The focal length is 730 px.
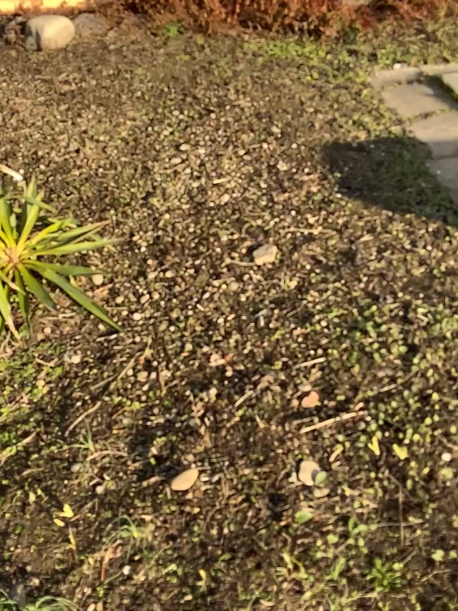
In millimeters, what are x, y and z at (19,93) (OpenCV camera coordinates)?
(-1156, -1160, 3912)

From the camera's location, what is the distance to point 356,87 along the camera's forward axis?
3.83 metres

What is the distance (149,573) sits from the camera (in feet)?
4.92

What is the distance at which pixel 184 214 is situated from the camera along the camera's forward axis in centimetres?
268

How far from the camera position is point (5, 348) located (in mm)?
2090

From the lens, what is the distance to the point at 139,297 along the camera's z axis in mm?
2247

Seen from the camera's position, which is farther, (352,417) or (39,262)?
(39,262)

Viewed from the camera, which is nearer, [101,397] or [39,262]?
[101,397]

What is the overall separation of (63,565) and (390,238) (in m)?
1.50

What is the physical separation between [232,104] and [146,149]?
26.3 inches

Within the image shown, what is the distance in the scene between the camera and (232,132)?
3326 millimetres

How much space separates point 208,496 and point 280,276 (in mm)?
878

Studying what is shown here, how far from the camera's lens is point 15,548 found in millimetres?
1569

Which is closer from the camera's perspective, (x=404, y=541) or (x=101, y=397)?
(x=404, y=541)

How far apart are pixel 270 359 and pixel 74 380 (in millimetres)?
530

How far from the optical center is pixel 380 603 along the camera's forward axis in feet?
4.64

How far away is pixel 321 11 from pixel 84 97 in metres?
1.85

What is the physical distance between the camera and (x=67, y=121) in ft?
11.6

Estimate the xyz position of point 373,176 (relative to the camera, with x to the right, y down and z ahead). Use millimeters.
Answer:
(584, -519, 2898)

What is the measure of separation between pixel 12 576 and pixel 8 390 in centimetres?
56

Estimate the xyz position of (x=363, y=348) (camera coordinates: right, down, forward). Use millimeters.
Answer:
(364, 117, 1986)

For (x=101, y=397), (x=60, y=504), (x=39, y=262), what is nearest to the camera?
(x=60, y=504)

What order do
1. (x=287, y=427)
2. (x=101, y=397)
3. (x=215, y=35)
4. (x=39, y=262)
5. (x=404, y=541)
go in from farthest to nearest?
1. (x=215, y=35)
2. (x=39, y=262)
3. (x=101, y=397)
4. (x=287, y=427)
5. (x=404, y=541)
